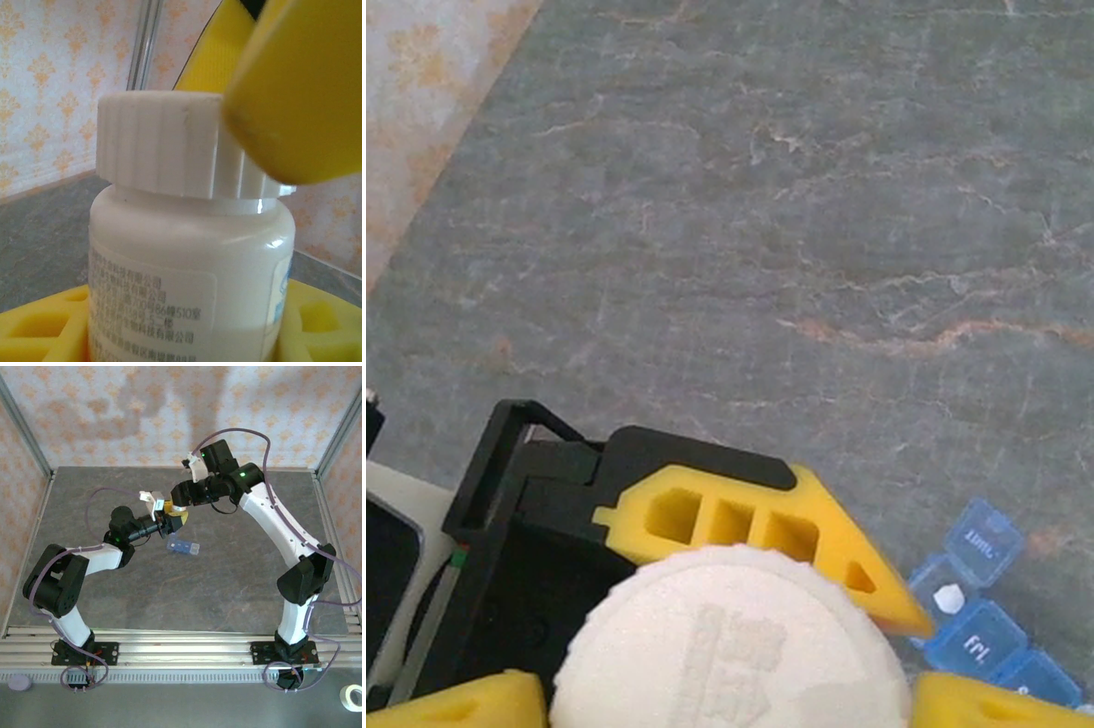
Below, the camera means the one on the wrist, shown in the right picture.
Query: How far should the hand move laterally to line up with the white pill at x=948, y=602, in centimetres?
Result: Right 10.5 cm.
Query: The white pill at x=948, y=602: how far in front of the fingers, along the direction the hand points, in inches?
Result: 7.9 in.
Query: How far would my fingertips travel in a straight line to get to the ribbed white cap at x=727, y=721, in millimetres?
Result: 15 mm.
